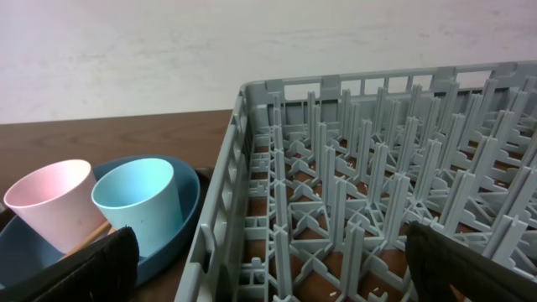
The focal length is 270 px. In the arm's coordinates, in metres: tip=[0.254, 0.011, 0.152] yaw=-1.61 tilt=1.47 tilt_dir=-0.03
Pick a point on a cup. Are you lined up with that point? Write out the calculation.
Cup: pixel (137, 181)
Going straight down, the gripper lands: below the picture
Gap right in the picture ~ -0.151 m
Gap up in the picture ~ 0.171 m
Picture right, in the arm's axes = (cos(yaw), sin(yaw)) = (cos(-1.61), sin(-1.61)) = (-0.039, -0.999)
Picture up, in the arm's axes = (-sin(yaw), cos(yaw)) = (0.999, -0.039)
Move = gap right * picture right + gap up * picture up = -0.151 * (-0.039, -0.999) + 0.171 * (0.999, -0.039) = (0.177, 0.144) m
Target = tip + move = (0.254, 0.011) + (0.177, 0.144) = (0.431, 0.155) m
Distance to move = sqrt(0.177**2 + 0.144**2) = 0.228 m
Lined up (within 0.02 m)? 0.228 >= 0.02, so no
